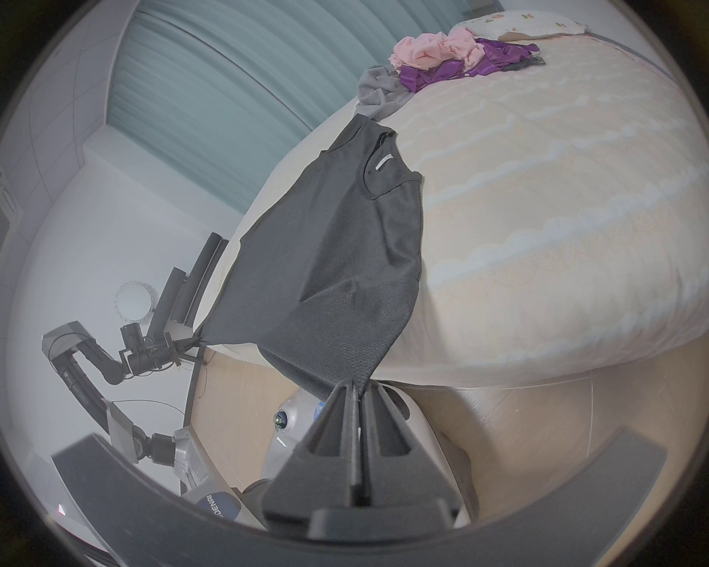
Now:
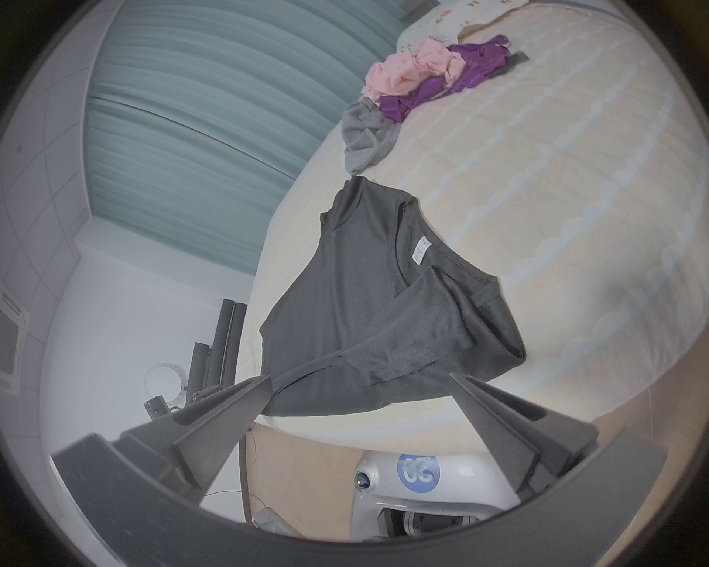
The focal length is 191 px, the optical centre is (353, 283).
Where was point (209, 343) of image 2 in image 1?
[187, 272]
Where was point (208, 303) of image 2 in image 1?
[196, 233]
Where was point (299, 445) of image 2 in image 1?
[246, 384]
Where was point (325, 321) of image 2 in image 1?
[287, 236]
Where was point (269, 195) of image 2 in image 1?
[283, 140]
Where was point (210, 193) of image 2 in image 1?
[226, 124]
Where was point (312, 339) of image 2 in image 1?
[272, 252]
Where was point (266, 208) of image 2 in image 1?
[276, 152]
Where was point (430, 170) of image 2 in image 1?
[414, 126]
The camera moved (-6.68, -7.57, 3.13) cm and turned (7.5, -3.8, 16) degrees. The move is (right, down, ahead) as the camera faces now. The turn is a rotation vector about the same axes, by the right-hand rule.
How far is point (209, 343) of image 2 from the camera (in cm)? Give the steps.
Match in image 1: (187, 272)
Lens distortion: too large to triangulate
Depth ≈ 192.7 cm
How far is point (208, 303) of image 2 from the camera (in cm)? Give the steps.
Match in image 1: (196, 233)
Lens distortion: too large to triangulate
Depth ≈ 208.5 cm
